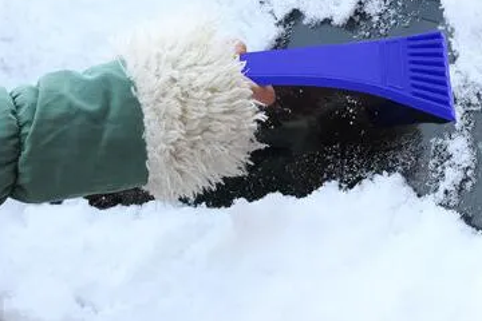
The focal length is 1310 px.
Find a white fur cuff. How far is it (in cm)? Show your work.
Location: (190, 107)
Edge pixels: (174, 23), (206, 189)
Apparent size = √((206 − 174)² + (189 − 23)²) = 169 px
Physical size ≈ 14.5 cm
Depth = focal length × physical size ÷ apparent size = 1310 × 14.5 ÷ 169 = 112.4 cm
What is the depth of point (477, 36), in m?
1.27
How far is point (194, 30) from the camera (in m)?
1.14
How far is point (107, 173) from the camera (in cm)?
111.6
